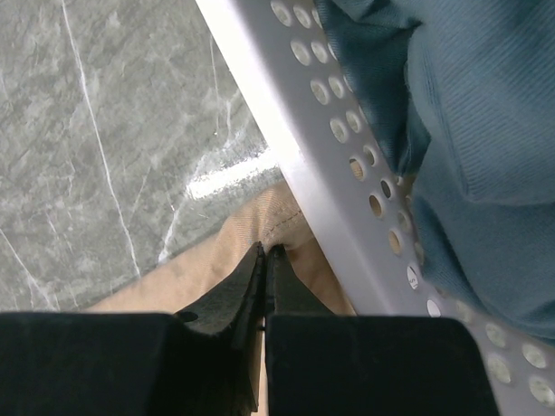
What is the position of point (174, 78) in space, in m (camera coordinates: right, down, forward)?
(-0.056, -0.070, 0.191)

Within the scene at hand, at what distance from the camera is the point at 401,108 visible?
11.2cm

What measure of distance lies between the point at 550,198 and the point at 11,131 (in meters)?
0.32

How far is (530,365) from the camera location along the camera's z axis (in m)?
0.10

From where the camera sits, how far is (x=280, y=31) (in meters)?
0.09

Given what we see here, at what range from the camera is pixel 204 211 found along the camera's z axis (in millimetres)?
209

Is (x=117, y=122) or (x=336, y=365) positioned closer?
(x=336, y=365)

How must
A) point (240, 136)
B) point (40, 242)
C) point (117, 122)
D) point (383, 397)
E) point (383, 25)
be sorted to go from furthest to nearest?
point (40, 242) > point (117, 122) > point (240, 136) > point (383, 25) > point (383, 397)

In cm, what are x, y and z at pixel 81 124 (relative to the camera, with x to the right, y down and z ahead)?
(-12.6, -5.4, 22.8)

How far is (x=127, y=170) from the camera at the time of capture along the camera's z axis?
0.732ft

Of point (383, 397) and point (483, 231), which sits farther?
point (483, 231)

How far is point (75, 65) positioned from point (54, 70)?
0.063ft

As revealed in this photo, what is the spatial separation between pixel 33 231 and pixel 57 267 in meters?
0.04

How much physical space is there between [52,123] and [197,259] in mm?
138

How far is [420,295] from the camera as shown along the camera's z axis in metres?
0.10

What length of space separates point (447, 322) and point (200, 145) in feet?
0.59

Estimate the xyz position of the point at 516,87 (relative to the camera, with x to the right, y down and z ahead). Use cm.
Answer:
(3.2, -1.6, 4.6)

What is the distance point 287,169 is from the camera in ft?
0.28

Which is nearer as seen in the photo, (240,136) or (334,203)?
(334,203)

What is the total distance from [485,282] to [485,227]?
0.063 feet

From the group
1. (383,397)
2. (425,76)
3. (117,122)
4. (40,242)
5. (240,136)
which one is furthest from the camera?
(40,242)

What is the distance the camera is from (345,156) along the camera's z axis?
9.5 cm

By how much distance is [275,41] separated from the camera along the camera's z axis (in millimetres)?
86
